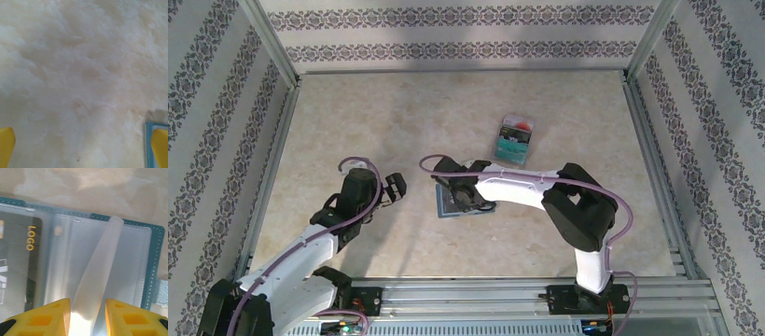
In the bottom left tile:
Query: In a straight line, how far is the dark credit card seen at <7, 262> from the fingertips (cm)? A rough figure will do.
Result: 6 cm
